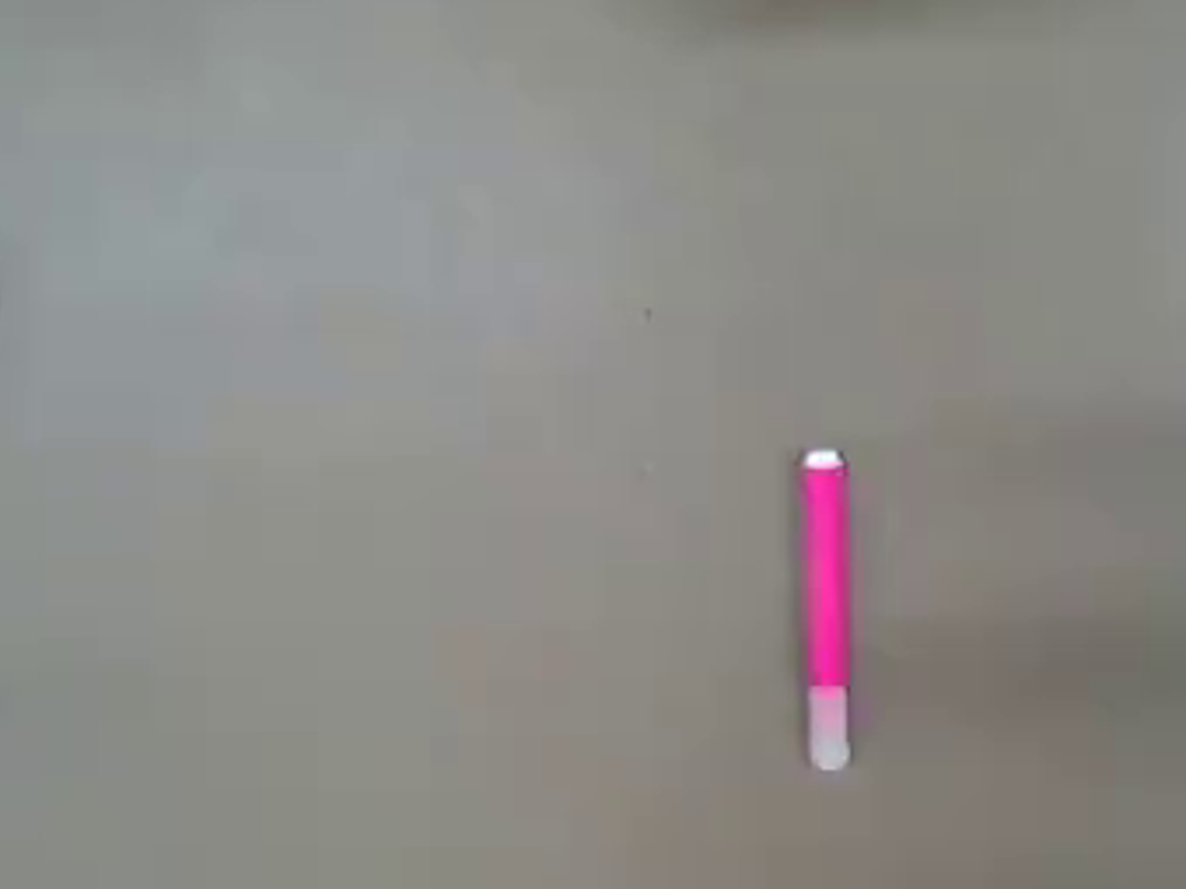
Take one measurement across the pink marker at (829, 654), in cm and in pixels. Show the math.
Physical span ≈ 13.5 cm
Opposite edges: (824, 449), (832, 771)
Span in pixels = √((832 − 824)² + (771 − 449)²) = 322 px
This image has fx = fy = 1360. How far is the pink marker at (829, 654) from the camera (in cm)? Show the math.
Depth = focal length × physical span / span in pixels = 1360 × 13.5 / 322 = 57.0 cm
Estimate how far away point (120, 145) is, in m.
0.531
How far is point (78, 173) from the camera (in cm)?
53.3
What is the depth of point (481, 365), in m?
0.547
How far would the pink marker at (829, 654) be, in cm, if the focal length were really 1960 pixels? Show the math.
Depth = focal length × physical span / span in pixels = 1960 × 13.5 / 322 = 82.2 cm
